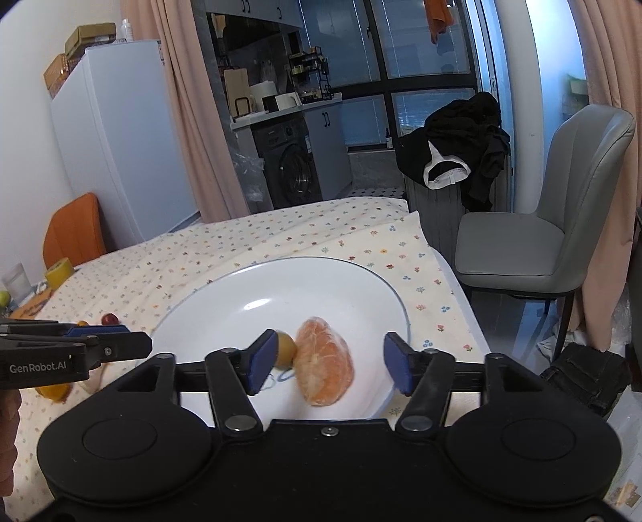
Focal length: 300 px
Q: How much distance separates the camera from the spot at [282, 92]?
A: 238.9 cm.
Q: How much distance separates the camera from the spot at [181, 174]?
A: 113.9 cm.
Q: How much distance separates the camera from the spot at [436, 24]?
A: 134.4 cm.
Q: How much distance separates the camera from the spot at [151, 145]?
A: 97.3 cm.
